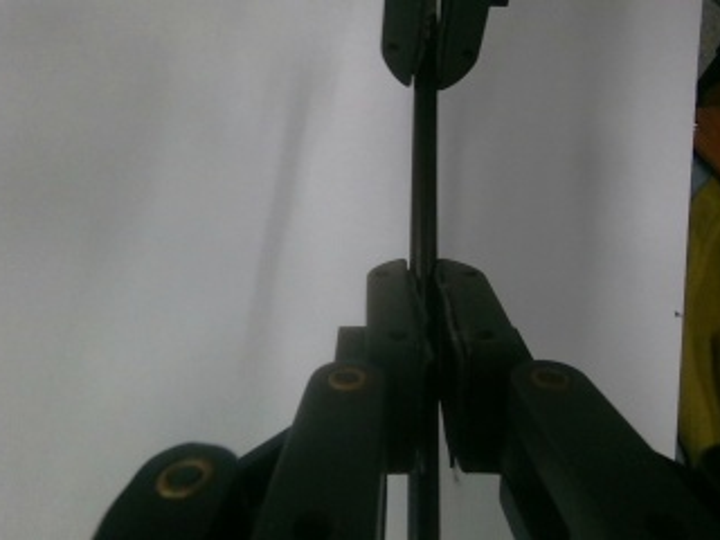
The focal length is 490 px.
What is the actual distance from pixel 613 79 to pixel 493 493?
0.168 meters

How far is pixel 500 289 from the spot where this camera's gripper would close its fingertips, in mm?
70

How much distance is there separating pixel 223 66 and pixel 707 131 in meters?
0.265

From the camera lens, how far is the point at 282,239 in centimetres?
17.5

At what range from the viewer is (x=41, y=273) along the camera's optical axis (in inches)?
6.63

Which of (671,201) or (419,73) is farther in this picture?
(671,201)

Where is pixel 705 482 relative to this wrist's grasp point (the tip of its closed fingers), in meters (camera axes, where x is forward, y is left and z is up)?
(-0.060, -0.026, -0.017)

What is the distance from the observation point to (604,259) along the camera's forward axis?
0.581ft

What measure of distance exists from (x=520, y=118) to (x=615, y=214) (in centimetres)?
5.2

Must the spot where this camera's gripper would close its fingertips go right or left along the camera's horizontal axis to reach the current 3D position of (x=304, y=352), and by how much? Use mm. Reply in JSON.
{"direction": "left", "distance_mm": 32}

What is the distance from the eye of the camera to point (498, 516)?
0.506 ft

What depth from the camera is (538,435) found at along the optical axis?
0.060 metres

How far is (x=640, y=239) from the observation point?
0.179 m

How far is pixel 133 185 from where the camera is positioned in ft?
0.582

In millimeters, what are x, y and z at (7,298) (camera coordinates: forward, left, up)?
(166, 117, -9)

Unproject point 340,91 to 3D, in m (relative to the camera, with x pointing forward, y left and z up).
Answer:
(0.191, 0.007, 0.070)

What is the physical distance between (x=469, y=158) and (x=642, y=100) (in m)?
0.079

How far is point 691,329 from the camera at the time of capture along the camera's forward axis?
24.1 cm

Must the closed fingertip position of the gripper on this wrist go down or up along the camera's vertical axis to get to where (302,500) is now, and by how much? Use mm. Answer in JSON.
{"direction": "down", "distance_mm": 17}

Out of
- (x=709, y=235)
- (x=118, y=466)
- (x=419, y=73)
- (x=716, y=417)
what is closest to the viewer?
(x=419, y=73)

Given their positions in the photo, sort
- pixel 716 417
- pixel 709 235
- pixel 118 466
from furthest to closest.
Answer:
1. pixel 709 235
2. pixel 716 417
3. pixel 118 466

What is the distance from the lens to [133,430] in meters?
0.157

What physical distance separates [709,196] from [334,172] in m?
0.209

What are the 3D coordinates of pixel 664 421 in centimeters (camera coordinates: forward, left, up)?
(16.3, -10.5, -5.2)

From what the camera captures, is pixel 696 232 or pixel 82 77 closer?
pixel 82 77

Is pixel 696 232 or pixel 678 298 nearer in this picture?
pixel 678 298

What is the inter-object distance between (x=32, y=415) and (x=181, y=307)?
0.055 m
